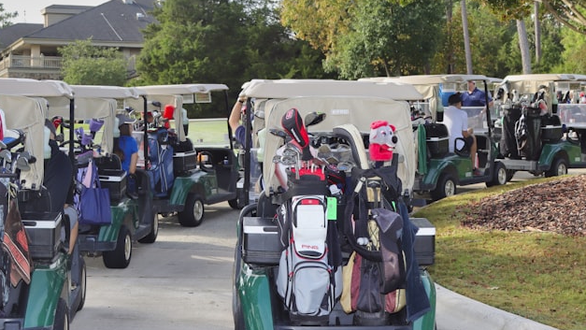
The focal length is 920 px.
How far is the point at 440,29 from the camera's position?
39583mm

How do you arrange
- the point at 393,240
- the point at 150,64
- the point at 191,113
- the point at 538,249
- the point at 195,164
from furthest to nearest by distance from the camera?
1. the point at 150,64
2. the point at 191,113
3. the point at 195,164
4. the point at 538,249
5. the point at 393,240

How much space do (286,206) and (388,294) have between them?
78cm

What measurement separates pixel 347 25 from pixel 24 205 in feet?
114

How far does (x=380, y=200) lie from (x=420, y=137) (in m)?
7.97

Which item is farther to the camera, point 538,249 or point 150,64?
point 150,64

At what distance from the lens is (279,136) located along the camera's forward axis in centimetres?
597

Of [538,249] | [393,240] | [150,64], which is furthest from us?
[150,64]

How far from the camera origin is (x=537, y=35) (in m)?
40.4

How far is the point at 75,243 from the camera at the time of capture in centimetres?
680

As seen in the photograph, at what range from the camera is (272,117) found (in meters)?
7.05

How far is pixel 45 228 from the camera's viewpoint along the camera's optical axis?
223 inches

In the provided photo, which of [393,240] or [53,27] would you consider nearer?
[393,240]

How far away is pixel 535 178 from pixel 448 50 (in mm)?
27739

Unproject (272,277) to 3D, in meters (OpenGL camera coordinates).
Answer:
(-0.12, -0.66, -5.44)

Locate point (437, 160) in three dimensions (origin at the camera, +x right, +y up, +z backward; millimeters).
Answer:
(2183, 72, -13957)

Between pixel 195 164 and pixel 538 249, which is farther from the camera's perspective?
pixel 195 164

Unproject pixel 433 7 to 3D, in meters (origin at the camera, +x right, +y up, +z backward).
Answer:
(5.65, 6.38, -37.19)

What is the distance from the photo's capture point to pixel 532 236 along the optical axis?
982 cm

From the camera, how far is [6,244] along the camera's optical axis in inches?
205

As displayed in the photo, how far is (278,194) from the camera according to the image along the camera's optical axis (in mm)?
5703

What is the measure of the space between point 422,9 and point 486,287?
29.7 metres

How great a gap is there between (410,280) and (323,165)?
33.1 inches
